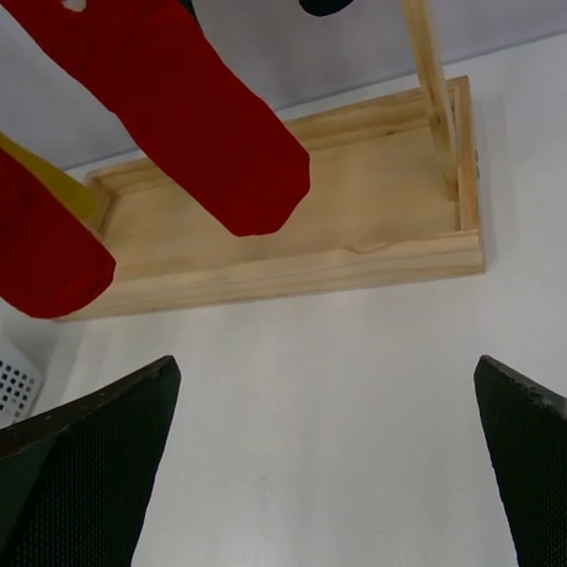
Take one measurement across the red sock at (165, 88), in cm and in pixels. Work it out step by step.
Real size ≈ 6.6 cm
Edges: (127, 127), (209, 46)
Size in the image = √((209 - 127)² + (127 - 46)²) = 115 px
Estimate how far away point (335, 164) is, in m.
0.61
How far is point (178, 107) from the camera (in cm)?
26.4
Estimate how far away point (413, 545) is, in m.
0.37
